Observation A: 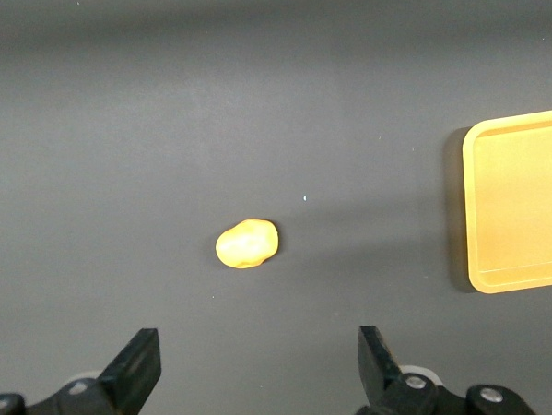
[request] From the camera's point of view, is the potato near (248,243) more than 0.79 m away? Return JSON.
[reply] {"result": false}
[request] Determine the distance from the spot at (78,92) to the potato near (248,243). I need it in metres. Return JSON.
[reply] {"result_m": 0.334}
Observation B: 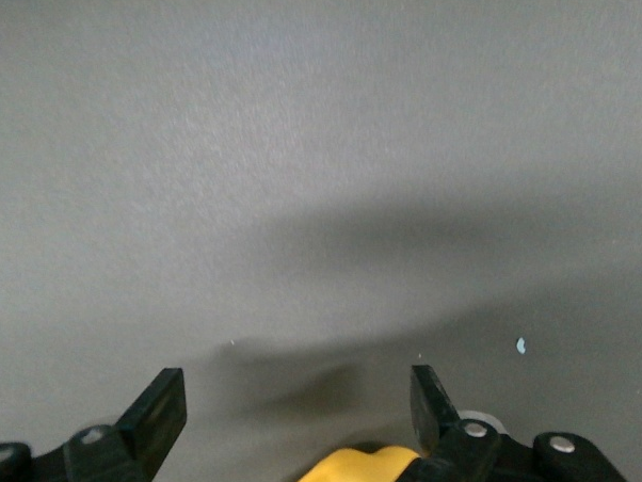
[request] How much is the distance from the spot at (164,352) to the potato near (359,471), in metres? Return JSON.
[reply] {"result_m": 0.100}
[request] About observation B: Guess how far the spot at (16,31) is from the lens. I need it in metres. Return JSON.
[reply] {"result_m": 0.176}
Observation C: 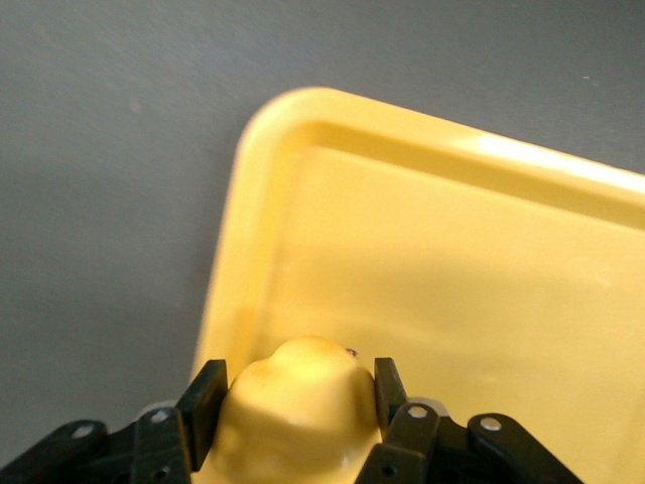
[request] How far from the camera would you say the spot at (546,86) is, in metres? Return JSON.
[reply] {"result_m": 0.209}
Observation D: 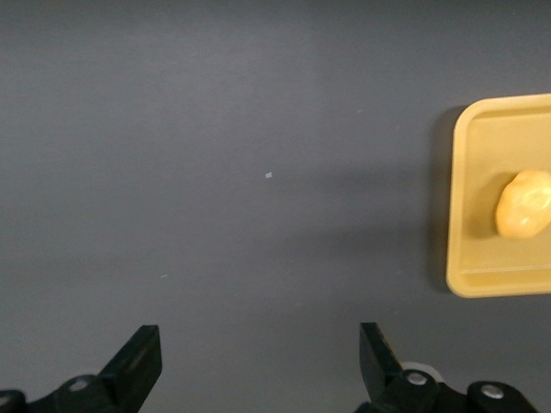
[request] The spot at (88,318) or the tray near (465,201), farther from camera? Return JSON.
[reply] {"result": "spot at (88,318)"}
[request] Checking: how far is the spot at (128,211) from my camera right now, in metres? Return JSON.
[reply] {"result_m": 0.503}
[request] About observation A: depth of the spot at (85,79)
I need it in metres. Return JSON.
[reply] {"result_m": 0.528}
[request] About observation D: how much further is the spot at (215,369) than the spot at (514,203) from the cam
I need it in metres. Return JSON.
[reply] {"result_m": 0.136}
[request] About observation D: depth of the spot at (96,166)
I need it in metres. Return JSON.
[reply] {"result_m": 0.488}
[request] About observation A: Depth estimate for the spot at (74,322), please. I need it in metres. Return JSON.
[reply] {"result_m": 0.594}
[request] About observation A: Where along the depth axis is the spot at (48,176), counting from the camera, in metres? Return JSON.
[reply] {"result_m": 0.553}
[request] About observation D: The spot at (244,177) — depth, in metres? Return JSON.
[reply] {"result_m": 0.482}
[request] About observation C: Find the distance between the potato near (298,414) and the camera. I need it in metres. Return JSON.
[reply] {"result_m": 0.129}
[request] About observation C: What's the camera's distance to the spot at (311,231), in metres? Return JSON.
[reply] {"result_m": 0.212}
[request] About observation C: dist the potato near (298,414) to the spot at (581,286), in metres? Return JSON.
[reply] {"result_m": 0.190}
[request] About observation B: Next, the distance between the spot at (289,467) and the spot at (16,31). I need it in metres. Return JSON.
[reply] {"result_m": 0.227}
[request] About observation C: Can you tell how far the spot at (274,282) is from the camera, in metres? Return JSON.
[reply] {"result_m": 0.215}
